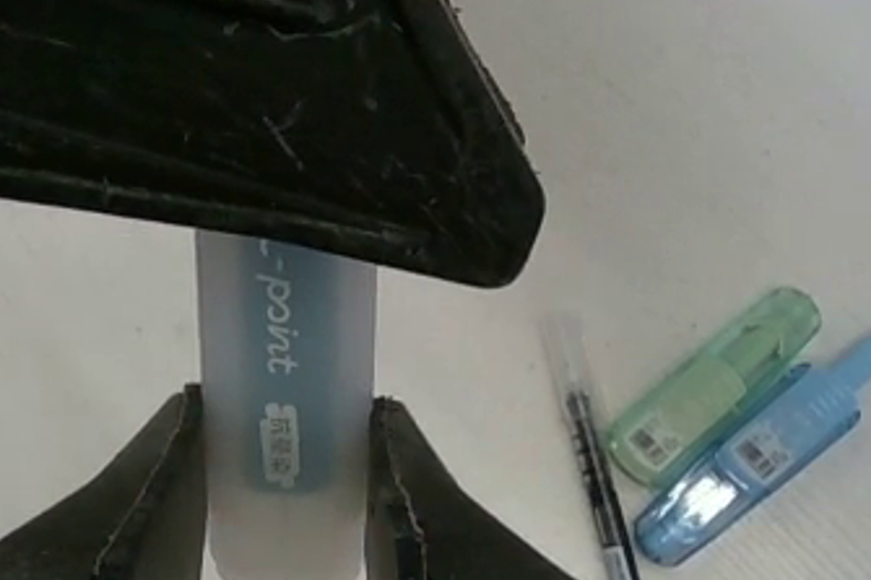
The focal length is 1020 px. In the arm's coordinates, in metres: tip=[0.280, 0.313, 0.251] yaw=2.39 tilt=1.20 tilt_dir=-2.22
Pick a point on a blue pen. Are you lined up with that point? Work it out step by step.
Blue pen: at (809, 412)
Spot straight below the gripper: (290, 425)
Offset right in the picture ≈ 0.113 m
Offset up in the picture ≈ 0.040 m
Picture right, in the arm's axes = (cos(yaw), sin(yaw)) = (cos(2.39), sin(2.39)) = (-0.731, 0.683)
Picture up, in the arm's axes = (-sin(yaw), cos(yaw)) = (-0.683, -0.731)
Move = offset right · picture right + offset up · picture up = 0.113 · (-0.731, 0.683) + 0.040 · (-0.683, -0.731) = (-0.110, 0.048) m
Target = tip + move = (0.280, 0.313) + (-0.110, 0.048) = (0.170, 0.361) m
Distance to move = √((-0.110)² + 0.048²) = 0.120 m
Lined up (within 0.02 m)? 0.120 ≥ 0.02, so no
